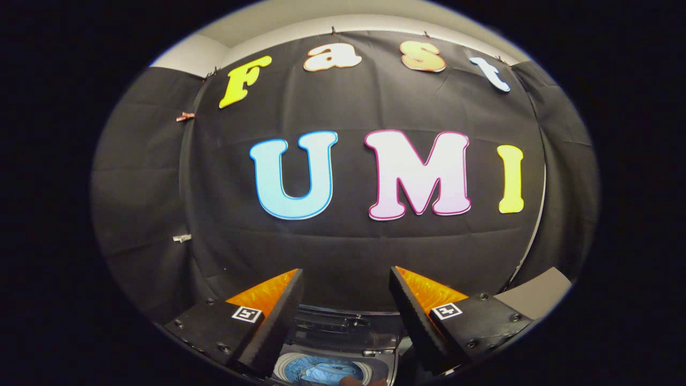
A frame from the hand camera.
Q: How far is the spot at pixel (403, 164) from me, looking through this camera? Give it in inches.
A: 19.8 in
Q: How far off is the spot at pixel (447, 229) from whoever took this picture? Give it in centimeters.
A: 49.8 cm
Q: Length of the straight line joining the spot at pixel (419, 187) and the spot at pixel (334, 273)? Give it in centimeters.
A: 43.0 cm
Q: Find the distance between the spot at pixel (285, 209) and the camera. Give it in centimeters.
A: 55.4 cm
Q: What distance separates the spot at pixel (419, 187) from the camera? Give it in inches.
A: 19.8 in
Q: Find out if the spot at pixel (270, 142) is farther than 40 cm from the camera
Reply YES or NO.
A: YES
